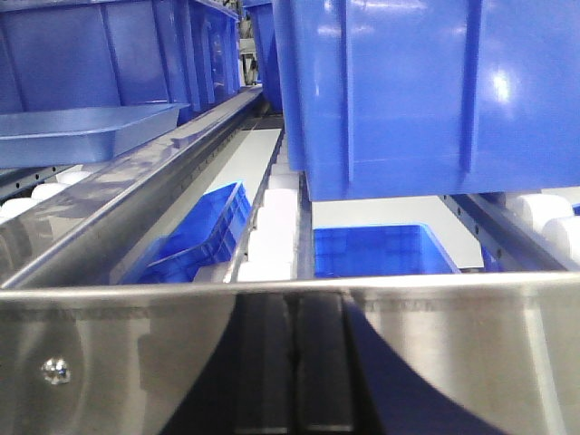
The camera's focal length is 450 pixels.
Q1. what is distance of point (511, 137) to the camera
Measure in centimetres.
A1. 27.1

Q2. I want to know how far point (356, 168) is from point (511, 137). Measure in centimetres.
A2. 9.4

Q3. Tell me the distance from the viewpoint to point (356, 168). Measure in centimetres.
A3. 27.5

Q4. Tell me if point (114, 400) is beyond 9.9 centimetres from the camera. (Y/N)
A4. Y

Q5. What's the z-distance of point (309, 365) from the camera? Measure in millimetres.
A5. 83

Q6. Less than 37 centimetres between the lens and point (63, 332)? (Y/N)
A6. Y

